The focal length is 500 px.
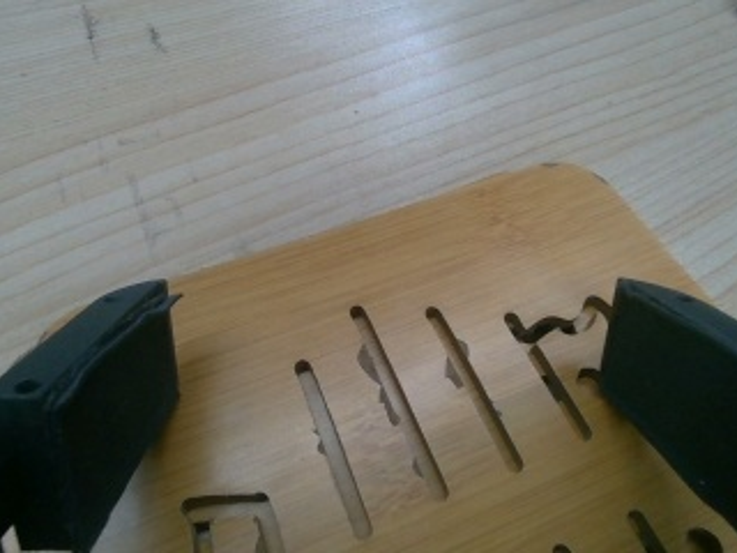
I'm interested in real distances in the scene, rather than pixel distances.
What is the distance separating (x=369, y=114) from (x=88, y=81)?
3.65 inches

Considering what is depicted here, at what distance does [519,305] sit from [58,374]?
0.089m

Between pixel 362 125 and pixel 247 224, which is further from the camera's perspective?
pixel 362 125

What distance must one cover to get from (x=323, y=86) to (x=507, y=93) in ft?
0.192

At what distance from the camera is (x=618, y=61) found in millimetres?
172

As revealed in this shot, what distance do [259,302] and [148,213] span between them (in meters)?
0.047

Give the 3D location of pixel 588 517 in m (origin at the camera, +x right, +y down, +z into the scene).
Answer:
(0.039, 0.043, 0.091)

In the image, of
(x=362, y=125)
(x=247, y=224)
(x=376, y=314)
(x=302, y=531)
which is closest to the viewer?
(x=302, y=531)

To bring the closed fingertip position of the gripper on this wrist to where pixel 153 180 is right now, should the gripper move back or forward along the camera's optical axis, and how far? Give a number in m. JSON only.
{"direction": "forward", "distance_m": 0.023}

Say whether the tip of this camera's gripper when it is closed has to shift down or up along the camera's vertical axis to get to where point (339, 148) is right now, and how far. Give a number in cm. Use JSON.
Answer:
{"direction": "up", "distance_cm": 4.5}

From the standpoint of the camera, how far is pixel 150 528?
8.6 cm

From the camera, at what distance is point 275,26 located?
175mm

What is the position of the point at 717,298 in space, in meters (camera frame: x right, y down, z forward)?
(0.083, 0.005, 0.125)

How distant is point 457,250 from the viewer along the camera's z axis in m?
0.120

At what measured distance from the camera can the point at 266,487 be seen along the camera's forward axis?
9.0 centimetres

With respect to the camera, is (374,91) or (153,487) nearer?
(153,487)

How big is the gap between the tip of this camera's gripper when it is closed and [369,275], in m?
0.008

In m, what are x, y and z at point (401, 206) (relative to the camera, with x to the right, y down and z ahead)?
(0.009, -0.019, 0.136)

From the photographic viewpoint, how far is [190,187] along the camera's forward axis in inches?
5.35

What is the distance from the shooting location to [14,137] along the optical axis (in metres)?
0.143

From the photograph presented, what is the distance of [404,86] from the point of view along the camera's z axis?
0.161 metres

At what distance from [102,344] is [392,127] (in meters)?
0.110

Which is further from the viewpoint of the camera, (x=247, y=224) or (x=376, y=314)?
(x=247, y=224)

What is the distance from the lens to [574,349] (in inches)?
4.25

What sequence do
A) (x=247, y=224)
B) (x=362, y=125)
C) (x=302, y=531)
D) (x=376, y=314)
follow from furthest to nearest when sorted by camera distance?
(x=362, y=125) > (x=247, y=224) > (x=376, y=314) > (x=302, y=531)

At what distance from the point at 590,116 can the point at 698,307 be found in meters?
0.095

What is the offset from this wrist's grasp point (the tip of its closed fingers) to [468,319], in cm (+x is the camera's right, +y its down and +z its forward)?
(1.9, 0.2, -0.4)
